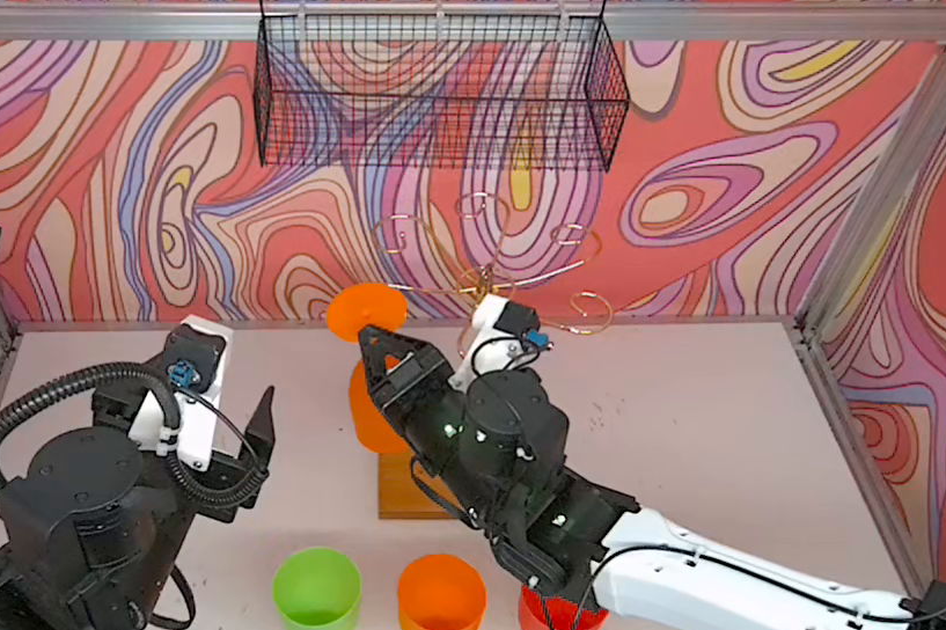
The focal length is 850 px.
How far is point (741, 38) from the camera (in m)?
0.982
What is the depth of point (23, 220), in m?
1.137
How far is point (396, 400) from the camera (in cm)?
65.7
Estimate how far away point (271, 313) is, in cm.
126.5
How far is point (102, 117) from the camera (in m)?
1.034
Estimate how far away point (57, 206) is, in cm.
112.5
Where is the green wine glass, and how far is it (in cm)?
(321, 592), 83.8 cm
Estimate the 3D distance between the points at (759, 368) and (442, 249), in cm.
48.9
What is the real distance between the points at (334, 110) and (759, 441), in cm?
69.2
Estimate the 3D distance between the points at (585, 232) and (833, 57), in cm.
35.1
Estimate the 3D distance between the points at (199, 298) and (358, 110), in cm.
36.8
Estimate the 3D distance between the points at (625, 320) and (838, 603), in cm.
83.5
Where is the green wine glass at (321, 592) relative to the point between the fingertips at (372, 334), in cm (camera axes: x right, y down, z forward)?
-5.0, 24.7, 9.0
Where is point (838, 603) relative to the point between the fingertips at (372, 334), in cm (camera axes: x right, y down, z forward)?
26.8, 17.7, -26.0
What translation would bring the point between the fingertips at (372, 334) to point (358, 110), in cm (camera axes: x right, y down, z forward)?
-1.7, -30.2, 30.0
